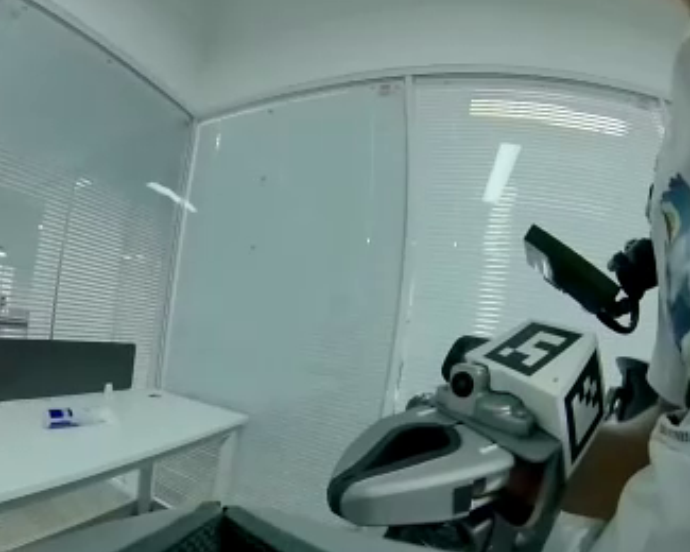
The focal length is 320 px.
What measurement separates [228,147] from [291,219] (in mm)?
588

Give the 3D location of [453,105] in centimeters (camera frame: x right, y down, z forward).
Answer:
(48.3, -71.8, 140.7)

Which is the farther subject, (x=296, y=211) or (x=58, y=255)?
(x=296, y=211)

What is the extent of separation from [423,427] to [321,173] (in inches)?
54.15

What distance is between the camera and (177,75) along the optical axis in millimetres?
1534

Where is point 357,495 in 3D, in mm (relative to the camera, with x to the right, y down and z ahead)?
(14, 114, 151)

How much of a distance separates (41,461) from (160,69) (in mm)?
1839

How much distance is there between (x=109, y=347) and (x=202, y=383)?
487 mm

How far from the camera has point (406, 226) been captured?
4.374 feet

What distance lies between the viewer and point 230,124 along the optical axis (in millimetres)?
1653

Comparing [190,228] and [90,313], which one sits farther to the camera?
[190,228]

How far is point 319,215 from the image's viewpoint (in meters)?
1.421

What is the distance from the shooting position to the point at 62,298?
91.8 cm

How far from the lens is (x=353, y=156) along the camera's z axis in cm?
144.9

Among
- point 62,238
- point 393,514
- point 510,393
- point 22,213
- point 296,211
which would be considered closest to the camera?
point 393,514

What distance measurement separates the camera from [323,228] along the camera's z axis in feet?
4.607

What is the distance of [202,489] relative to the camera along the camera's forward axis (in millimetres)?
1206

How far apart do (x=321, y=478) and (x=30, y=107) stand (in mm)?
1873

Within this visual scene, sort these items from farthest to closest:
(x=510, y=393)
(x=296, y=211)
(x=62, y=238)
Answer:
(x=296, y=211)
(x=62, y=238)
(x=510, y=393)

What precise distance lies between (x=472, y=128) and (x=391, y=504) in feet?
4.920

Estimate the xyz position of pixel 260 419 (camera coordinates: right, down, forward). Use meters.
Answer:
(-0.341, 0.619, 1.272)

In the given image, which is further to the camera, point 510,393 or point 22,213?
point 22,213

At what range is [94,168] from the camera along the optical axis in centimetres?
107.7
